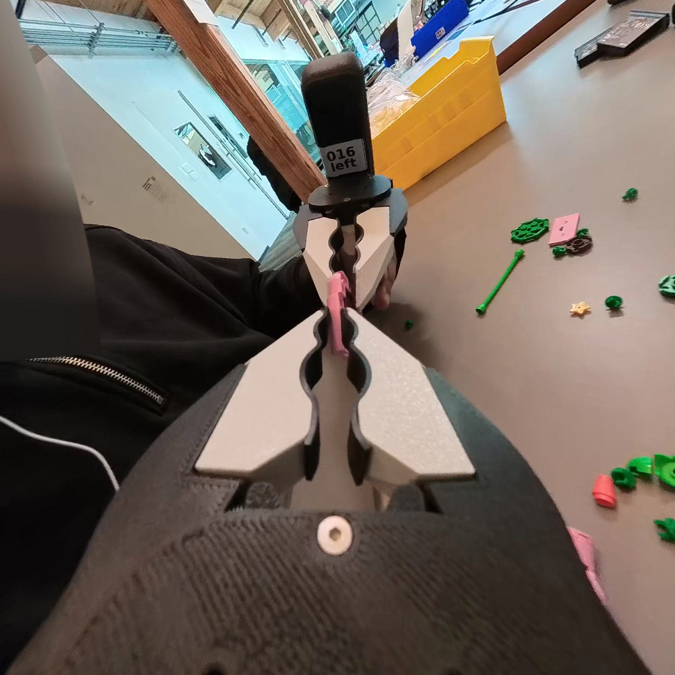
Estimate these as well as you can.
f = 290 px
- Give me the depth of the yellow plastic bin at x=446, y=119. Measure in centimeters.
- 43.2 centimeters.
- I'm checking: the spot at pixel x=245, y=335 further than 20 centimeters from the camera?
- Yes.
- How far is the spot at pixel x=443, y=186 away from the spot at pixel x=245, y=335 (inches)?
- 14.2 inches.
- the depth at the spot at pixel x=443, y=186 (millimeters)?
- 431 millimeters.
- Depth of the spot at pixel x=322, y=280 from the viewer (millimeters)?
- 186 millimeters.
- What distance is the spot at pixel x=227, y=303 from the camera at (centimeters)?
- 37.1 centimeters.
